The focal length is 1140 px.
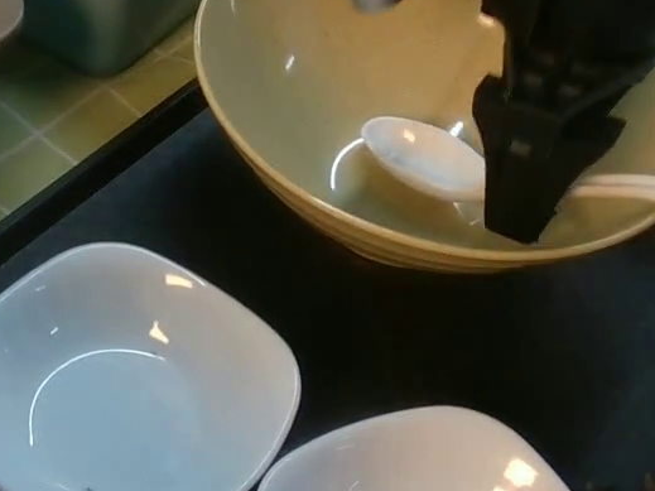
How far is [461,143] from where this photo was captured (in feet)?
1.881

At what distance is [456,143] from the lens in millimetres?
572

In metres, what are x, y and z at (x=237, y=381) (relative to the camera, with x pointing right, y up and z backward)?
(-0.035, -0.054, -0.445)

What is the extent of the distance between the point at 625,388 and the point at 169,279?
0.203 metres

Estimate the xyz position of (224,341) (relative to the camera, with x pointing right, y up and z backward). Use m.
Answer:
(-0.041, -0.038, -0.454)

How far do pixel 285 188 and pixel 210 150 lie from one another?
4.80 inches

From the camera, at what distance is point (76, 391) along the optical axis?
1.438 feet

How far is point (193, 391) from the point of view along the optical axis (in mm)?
449

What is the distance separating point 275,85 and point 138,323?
0.149 meters

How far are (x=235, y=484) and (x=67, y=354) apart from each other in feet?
0.301

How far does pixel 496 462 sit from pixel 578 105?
13.9 cm

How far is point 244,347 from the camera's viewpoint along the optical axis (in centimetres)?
45.1

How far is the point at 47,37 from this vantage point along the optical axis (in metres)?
0.584

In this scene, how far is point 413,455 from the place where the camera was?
1.434ft

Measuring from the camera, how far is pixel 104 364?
449 millimetres

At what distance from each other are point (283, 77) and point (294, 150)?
0.037 meters

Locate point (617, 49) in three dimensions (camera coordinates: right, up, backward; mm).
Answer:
(106, 72, -440)

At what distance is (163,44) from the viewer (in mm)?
622
